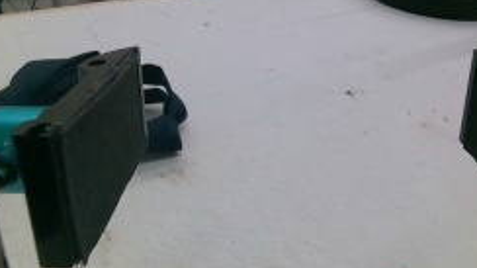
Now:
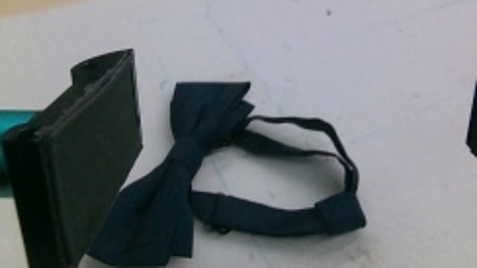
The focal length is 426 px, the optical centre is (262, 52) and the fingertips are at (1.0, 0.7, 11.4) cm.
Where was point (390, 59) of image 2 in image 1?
[254, 49]
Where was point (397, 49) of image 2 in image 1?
[264, 44]
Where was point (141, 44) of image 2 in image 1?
[13, 45]
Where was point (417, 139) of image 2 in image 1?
[262, 96]
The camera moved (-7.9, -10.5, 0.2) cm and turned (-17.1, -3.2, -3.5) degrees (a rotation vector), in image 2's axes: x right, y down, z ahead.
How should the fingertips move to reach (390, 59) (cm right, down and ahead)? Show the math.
In image 1: (254, 49)
Lens distortion: small
Without the rotation = (254, 49) rotated by (17.1, 3.2, 3.5) degrees = (282, -82)
Shift in y = -82 - 59 = -141 px
Pixels from centre = -82 - 52 = -134 px
Depth = (focal length · move down - pixels from centre · move ahead) / shift = (426 · (-10.5) - (-134) · 0.2) / (-141) = (-4473 - (-26.8)) / (-141) = -4446.2 / (-141) = 31.5 cm
Right of the camera = (x - centre x) · depth / focal length = (390 - 262) · 31.5 / 426 = 9.5 cm
Down from the camera = (y - centre y) · depth / focal length = (59 - 52) · 31.5 / 426 = 0.5 cm
From the fingertips = (right, down, depth) - fingertips = (9.5, 0.5, 31.5) - (1.0, 0.7, 11.4) = (8.5, -0.2, 20.1) cm
Between the fingers? no
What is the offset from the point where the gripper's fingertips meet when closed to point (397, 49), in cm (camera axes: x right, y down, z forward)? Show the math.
In image 1: (264, 44)
Lens distortion: small
Without the rotation = (264, 44) rotated by (17.1, 3.2, 3.5) degrees = (293, -87)
Shift in y = -87 - 49 = -136 px
Pixels from centre = -87 - 52 = -139 px
Depth = (focal length · move down - pixels from centre · move ahead) / shift = (426 · (-10.5) - (-139) · 0.2) / (-136) = (-4473 - (-27.8)) / (-136) = -4445.2 / (-136) = 32.7 cm
Right of the camera = (x - centre x) · depth / focal length = (397 - 262) · 32.7 / 426 = 10.4 cm
Down from the camera = (y - centre y) · depth / focal length = (49 - 52) · 32.7 / 426 = -0.2 cm
From the fingertips = (right, down, depth) - fingertips = (10.4, -0.2, 32.7) - (1.0, 0.7, 11.4) = (9.4, -0.9, 21.3) cm
Between the fingers? no
